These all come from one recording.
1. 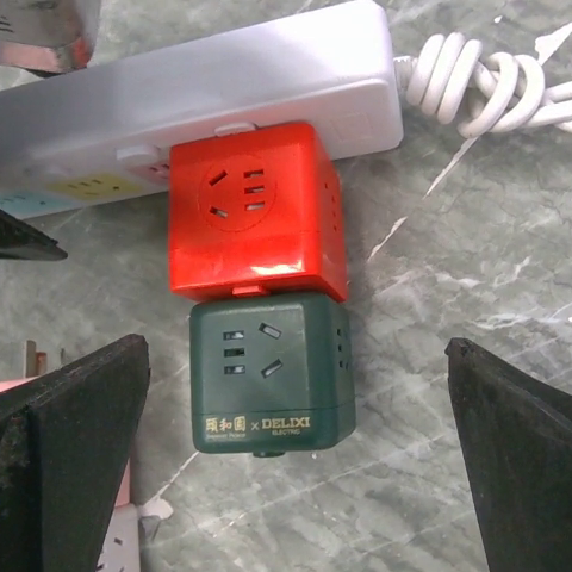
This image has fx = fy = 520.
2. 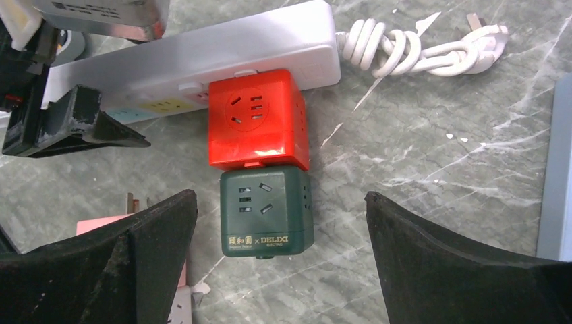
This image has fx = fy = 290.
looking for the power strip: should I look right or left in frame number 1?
Left.
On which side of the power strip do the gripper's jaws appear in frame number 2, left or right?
Right.
